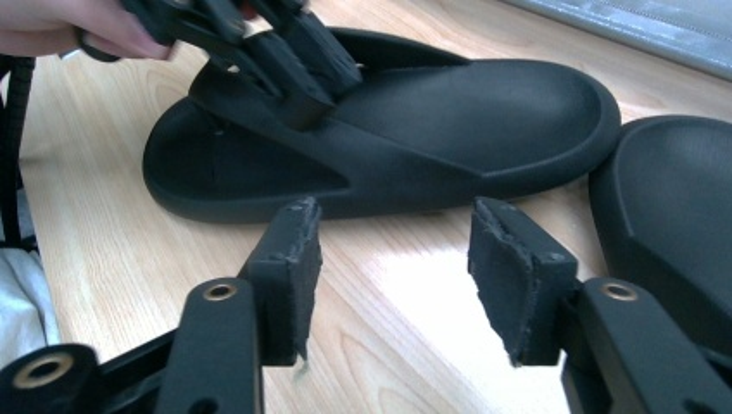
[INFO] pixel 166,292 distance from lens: 0.21 m.
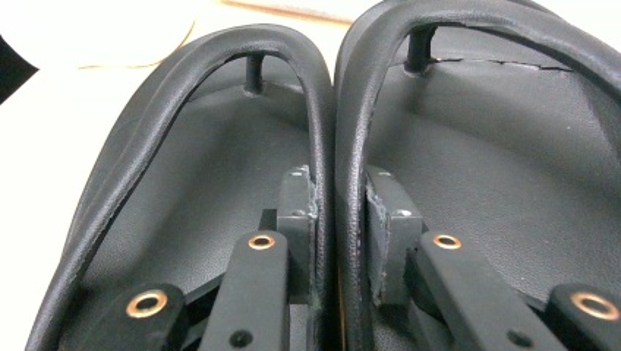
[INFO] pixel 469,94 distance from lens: 0.19 m.
